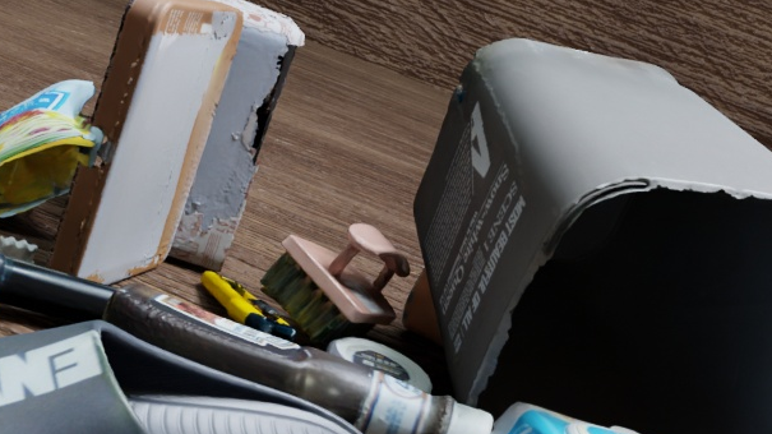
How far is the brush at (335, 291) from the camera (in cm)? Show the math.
Edges: (263, 275), (408, 274)
Actual span parallel to the image plane ~ 9.1 cm
Span in pixels = sqrt((408 - 263)**2 + (275 - 274)**2) = 145 px
Focal length ~ 1170 px
Depth = focal length * actual span / span in pixels = 1170 * 9.1 / 145 = 73.4 cm
